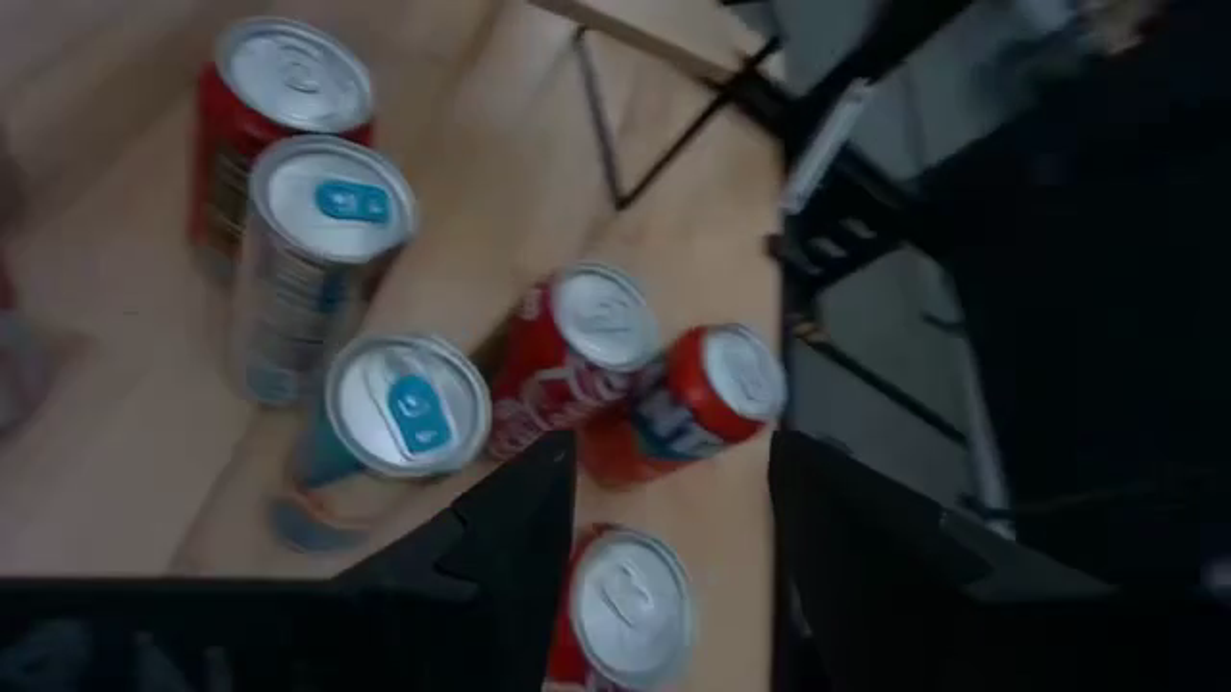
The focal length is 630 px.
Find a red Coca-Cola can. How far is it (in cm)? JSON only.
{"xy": [583, 329], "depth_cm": 26.6}
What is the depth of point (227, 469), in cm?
27.7
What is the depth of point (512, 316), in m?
0.29
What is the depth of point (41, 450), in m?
0.24
